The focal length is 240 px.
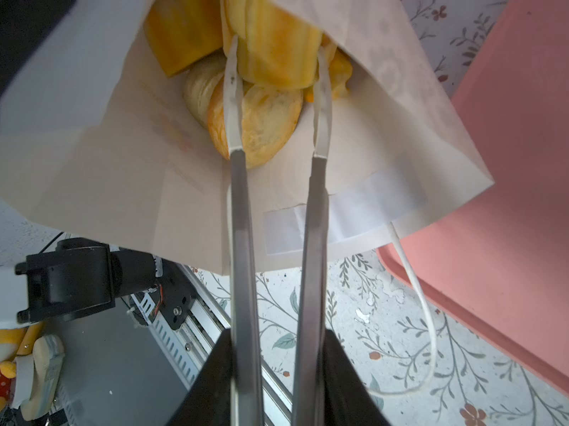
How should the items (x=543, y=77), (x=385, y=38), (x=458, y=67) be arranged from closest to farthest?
(x=385, y=38) < (x=543, y=77) < (x=458, y=67)

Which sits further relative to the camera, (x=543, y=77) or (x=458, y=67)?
(x=458, y=67)

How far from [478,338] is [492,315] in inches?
0.86

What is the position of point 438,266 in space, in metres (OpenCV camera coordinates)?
(0.131, 0.042, 0.207)

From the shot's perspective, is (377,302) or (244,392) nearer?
(244,392)

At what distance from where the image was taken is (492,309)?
190 millimetres

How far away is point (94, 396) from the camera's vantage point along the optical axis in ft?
1.558

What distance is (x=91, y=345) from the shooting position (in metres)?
0.487

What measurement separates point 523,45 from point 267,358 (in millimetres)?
362

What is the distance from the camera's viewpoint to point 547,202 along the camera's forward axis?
176 mm

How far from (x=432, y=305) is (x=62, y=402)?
0.790 m

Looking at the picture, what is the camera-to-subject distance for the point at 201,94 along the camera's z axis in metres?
0.153

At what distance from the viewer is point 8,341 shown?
525 millimetres

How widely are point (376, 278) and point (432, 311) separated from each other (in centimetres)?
5.0

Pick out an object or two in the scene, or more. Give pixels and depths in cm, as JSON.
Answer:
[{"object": "long loaf", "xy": [272, 33], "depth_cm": 10.6}, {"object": "fake bread", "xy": [265, 125], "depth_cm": 14.4}]

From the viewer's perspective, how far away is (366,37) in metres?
0.066

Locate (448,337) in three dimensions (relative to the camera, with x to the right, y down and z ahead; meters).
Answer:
(0.137, 0.097, 0.205)

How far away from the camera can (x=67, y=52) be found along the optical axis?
7.8cm
